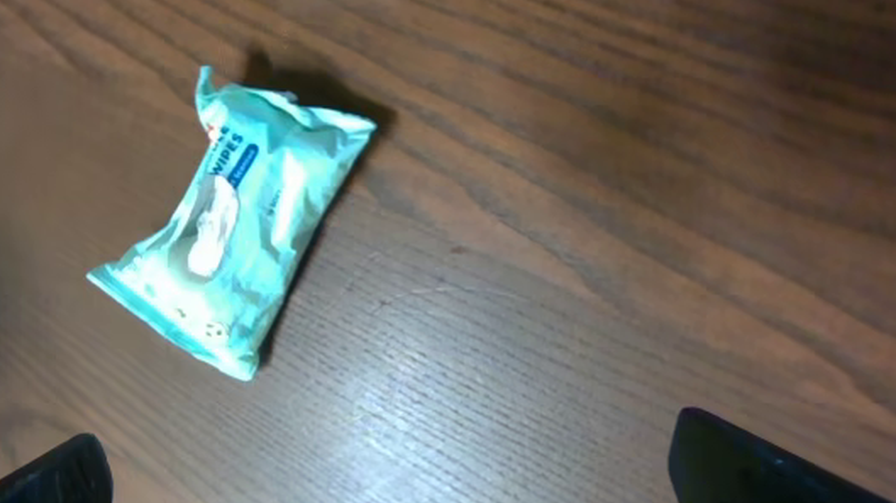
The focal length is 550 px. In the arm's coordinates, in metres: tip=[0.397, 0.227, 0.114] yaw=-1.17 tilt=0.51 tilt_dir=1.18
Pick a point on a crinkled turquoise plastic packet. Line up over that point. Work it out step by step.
Crinkled turquoise plastic packet: at (202, 276)
Going straight down, the gripper lands at: (497, 343)
Error right in the image ≈ -0.106 m
Error up in the image ≈ 0.024 m
Image right, in the arm's axes = (cos(yaw), sin(yaw)) = (cos(-1.17), sin(-1.17)) = (0.390, -0.921)
Image up, in the arm's axes = (-sin(yaw), cos(yaw)) = (0.921, 0.390)
Move = error right * image right + error up * image up = -0.106 * (0.390, -0.921) + 0.024 * (0.921, 0.390) = (-0.019, 0.107) m
New position = tip + move = (0.397, 0.227) + (-0.019, 0.107) = (0.378, 0.334) m
Distance to move = sqrt((-0.019)^2 + 0.107^2) = 0.109 m
Lined up to begin with (within 0.02 m)? 0.109 >= 0.02, so no
